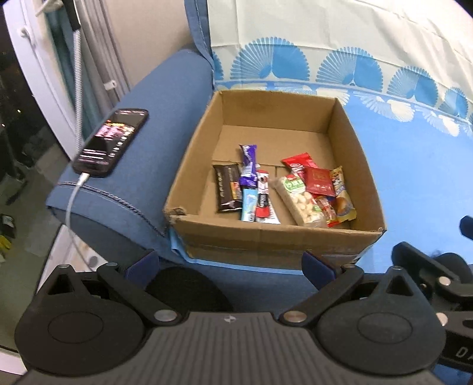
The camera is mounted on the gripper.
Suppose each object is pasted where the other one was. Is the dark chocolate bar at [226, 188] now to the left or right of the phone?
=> left
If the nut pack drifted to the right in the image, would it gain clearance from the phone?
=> yes
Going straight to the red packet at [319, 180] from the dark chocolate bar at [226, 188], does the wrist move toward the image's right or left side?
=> right
